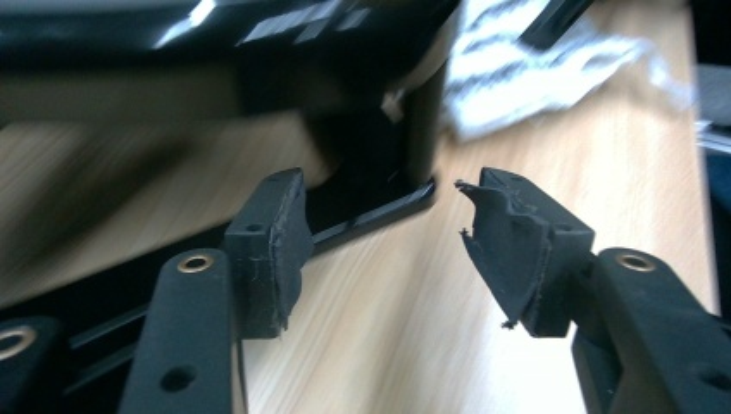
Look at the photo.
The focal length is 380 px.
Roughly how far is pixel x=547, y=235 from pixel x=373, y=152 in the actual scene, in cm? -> They're about 12 cm apart.
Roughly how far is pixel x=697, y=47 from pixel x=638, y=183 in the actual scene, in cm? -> They're about 13 cm apart.
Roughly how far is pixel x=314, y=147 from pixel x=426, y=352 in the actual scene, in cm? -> They're about 12 cm apart.
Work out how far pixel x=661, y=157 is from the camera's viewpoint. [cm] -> That's 19 cm.
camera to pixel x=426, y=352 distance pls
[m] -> Close to 0.14 m.
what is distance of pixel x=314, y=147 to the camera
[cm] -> About 20 cm from the camera.
